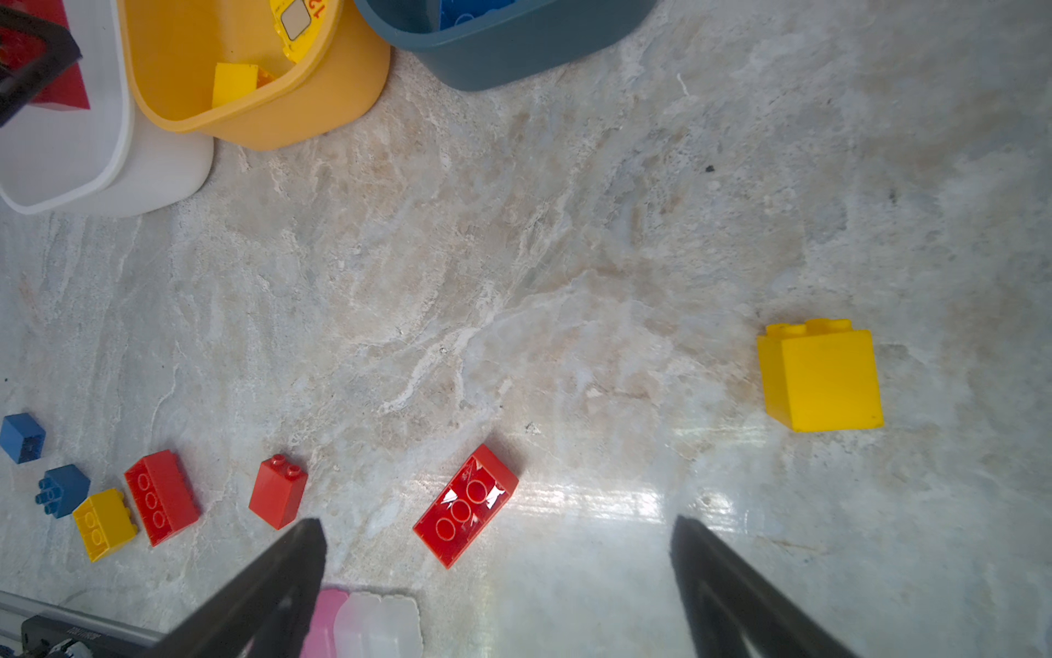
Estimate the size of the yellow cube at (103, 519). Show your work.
Real span ~ 5.1 cm
Endpoints: (94, 495), (116, 551)
Apparent span = sqrt((116 - 94)**2 + (551 - 495)**2) = 60 px
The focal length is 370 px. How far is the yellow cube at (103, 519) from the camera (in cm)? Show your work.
Distance from the camera = focal length * real span / apparent span = 370 * 5.1 / 60 = 31.4 cm
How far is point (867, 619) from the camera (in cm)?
18.0
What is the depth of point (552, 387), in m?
0.22
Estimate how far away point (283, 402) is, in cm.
28.6
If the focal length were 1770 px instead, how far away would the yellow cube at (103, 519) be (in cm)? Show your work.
Distance from the camera = focal length * real span / apparent span = 1770 * 5.1 / 60 = 150.4 cm
